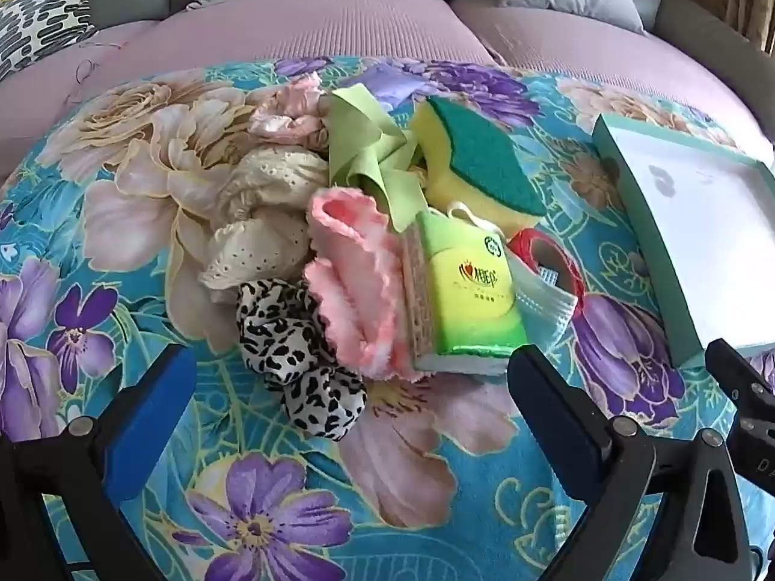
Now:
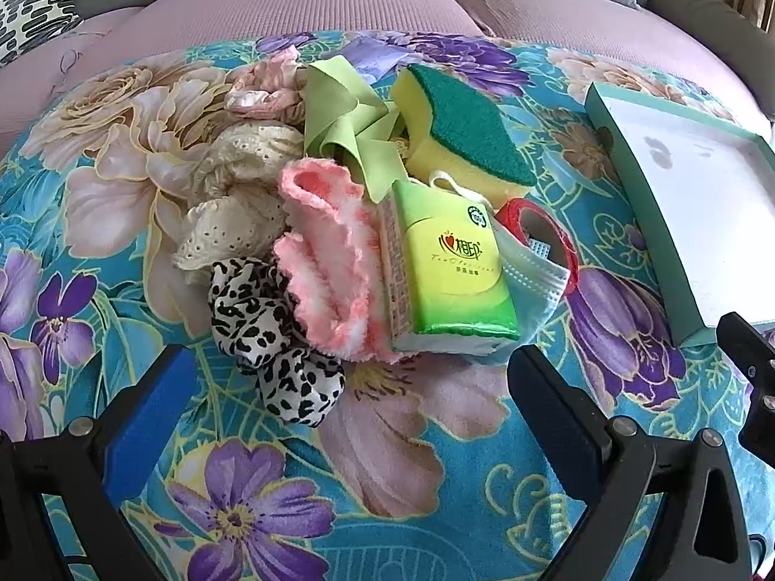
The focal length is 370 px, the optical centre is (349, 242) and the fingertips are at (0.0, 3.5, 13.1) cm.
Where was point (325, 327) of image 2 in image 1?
[354, 347]
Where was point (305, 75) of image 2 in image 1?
[327, 103]
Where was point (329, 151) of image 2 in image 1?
[355, 181]
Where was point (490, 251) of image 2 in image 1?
[505, 279]
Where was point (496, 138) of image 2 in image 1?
[510, 171]
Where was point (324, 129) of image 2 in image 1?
[350, 159]
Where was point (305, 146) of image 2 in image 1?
[330, 174]
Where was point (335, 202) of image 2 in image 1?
[362, 230]
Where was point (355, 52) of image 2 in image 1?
[373, 79]
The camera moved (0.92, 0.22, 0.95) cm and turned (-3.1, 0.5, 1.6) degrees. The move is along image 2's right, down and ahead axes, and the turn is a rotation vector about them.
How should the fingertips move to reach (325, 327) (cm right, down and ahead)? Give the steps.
Same point in image 1: (354, 347)
Lens distortion: small
With the camera's turn undone = (354, 347) rotated by (3.1, -0.5, -1.6) degrees = (353, 326)
Shift in x = 353 − 325 = 28 px
Pixels from centre = 353 − 349 = 4 px
Depth = (focal length × move right − pixels from centre × move ahead) / shift = (370 × 0.92 − 4 × 0.95) / 28 = (340.4 − 3.8) / 28 = 336.6 / 28 = 12.0 cm
Right of the camera = (x − centre x) × depth / focal length = (325 − 349) × 12.0 / 370 = -0.8 cm
Down from the camera = (y − centre y) × depth / focal length = (327 − 242) × 12.0 / 370 = 2.8 cm
From the fingertips = (right, down, depth) − fingertips = (-0.8, 2.8, 12.0) − (0.0, 3.5, 13.1) = (-0.8, -0.7, -1.1) cm
Between the fingers? yes
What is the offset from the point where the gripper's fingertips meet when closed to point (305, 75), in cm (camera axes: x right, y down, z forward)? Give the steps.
Same point in image 1: (327, 103)
Lens distortion: too large to triangulate
Estimated depth ≈ 22.5 cm
Right of the camera ≈ -2.9 cm
Down from the camera ≈ -11.0 cm
From the fingertips = (right, down, depth) − fingertips = (-2.9, -11.0, 22.5) − (0.0, 3.5, 13.1) = (-2.9, -14.5, 9.4) cm
Between the fingers? no
